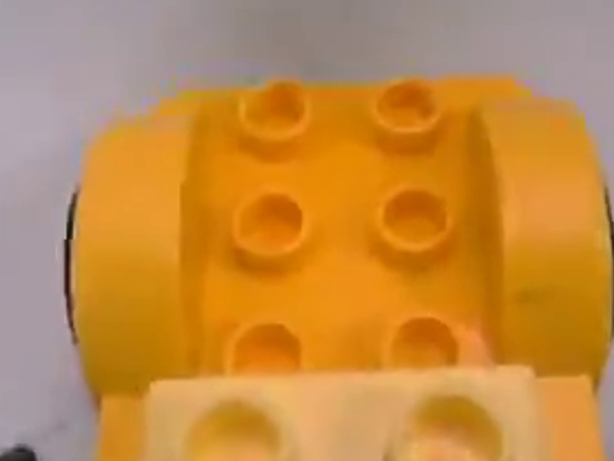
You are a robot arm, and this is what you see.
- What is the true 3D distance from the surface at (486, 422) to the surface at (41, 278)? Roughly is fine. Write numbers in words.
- seventy-nine millimetres
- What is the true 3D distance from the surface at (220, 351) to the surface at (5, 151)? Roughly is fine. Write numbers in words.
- sixty-four millimetres
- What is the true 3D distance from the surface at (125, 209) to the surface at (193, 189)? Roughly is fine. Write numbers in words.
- eight millimetres
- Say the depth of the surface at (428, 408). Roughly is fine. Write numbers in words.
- sixty-nine millimetres
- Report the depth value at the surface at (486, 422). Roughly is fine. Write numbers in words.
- sixty-eight millimetres
